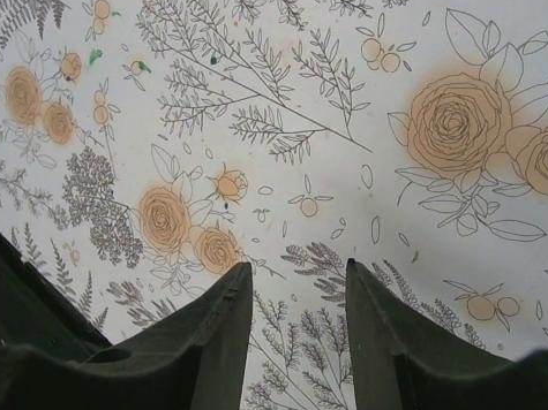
In this photo, of the point at column 500, row 91 and the point at column 312, row 95, the one closer to the camera is the point at column 500, row 91.
Between the point at column 129, row 253 and the point at column 376, row 218, the more distant from the lens is the point at column 129, row 253.
The distance between the lens and the point at column 210, row 363 is 8.3 centimeters.
